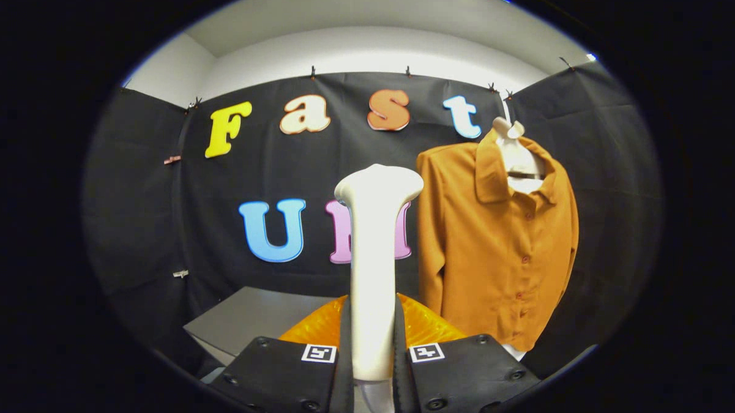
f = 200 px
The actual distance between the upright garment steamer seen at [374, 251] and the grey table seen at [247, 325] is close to 45 centimeters.
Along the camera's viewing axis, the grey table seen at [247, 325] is 32 centimeters out.
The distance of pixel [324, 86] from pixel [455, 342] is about 112 centimeters.
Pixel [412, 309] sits 11 centimeters from the camera.
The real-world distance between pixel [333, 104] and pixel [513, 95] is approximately 115 centimeters.
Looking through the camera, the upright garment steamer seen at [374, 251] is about 13 centimeters away.
